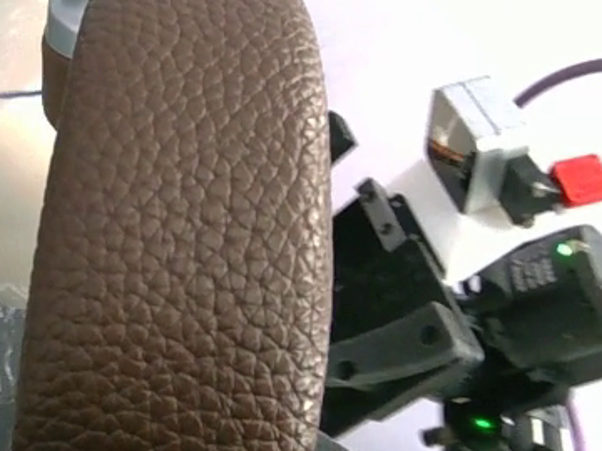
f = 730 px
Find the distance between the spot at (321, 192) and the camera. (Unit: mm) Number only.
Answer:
80
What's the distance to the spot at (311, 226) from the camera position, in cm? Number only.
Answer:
7.8
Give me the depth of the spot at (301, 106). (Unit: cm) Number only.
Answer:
8.2
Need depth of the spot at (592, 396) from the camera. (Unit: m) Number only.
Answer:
0.814
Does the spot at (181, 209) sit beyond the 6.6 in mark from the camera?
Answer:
No
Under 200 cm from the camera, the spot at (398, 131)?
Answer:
Yes
